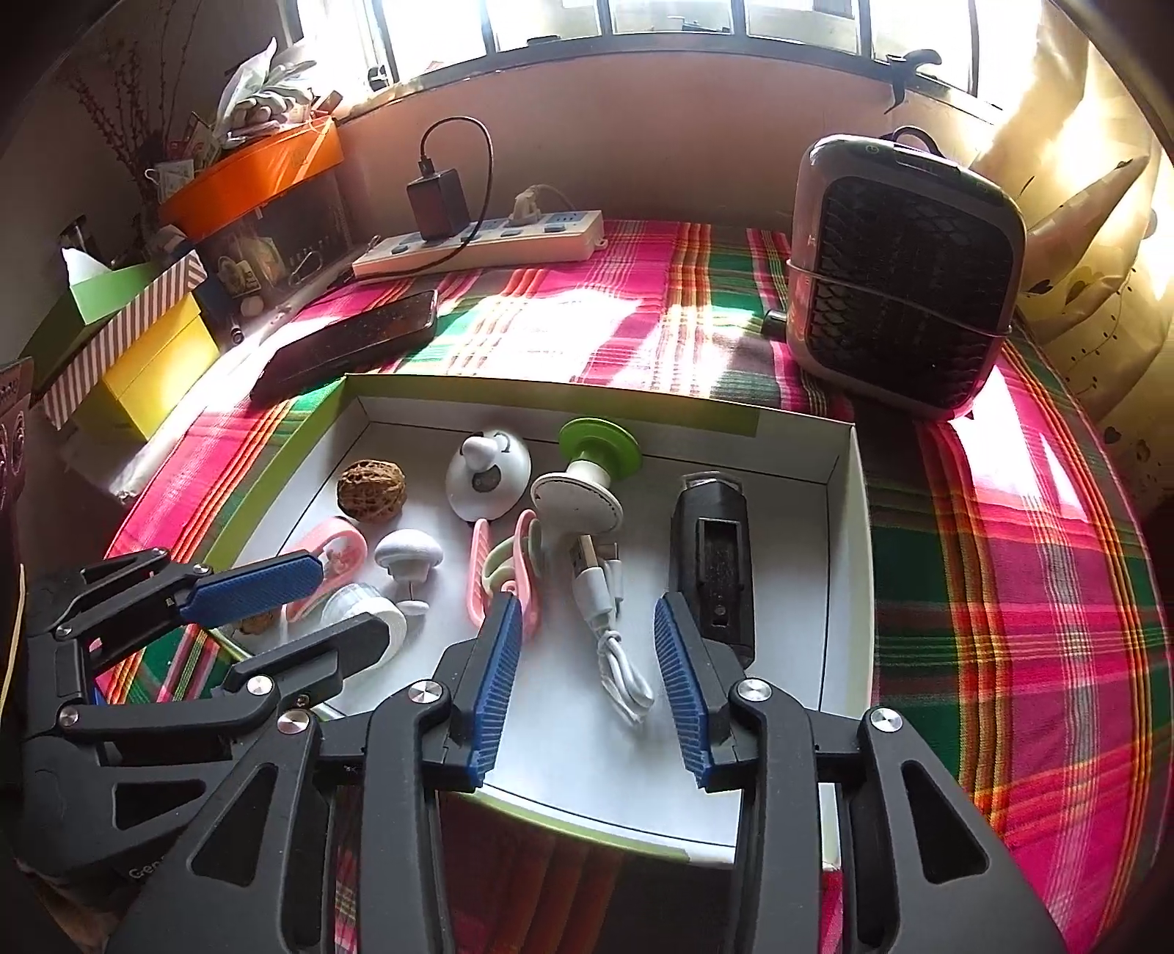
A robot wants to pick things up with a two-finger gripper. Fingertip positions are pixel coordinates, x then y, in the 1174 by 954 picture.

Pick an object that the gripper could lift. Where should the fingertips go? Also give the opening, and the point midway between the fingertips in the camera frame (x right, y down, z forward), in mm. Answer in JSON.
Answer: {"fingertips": [[574, 867], [602, 784]], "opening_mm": 27, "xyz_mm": [1, 92, 100]}

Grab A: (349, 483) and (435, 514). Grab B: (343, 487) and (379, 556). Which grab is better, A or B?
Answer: A

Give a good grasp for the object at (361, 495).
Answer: [[325, 503], [445, 511]]

